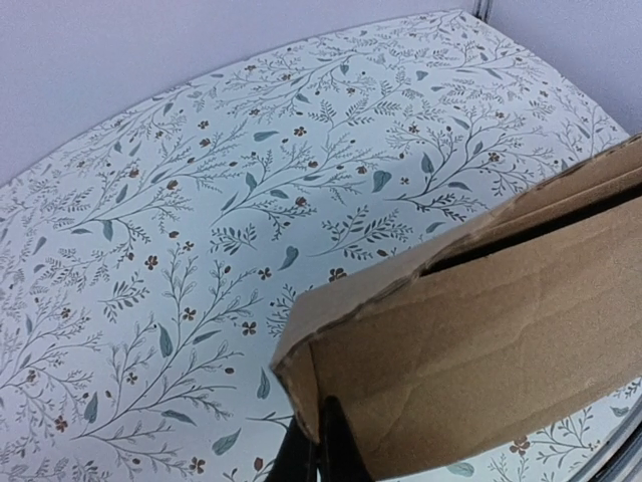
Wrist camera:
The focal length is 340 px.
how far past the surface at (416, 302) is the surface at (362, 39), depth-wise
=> 43.7 cm, approximately.
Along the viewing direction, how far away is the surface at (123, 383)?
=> It's about 27.2 cm away.
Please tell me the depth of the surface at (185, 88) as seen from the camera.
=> Roughly 50.3 cm from the viewpoint.
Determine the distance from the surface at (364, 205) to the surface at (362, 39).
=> It's about 36.4 cm.
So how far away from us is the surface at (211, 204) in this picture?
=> Somewhere near 37.0 cm.
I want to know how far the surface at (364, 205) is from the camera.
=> It's about 35.0 cm away.
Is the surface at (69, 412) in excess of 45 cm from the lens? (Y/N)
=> N
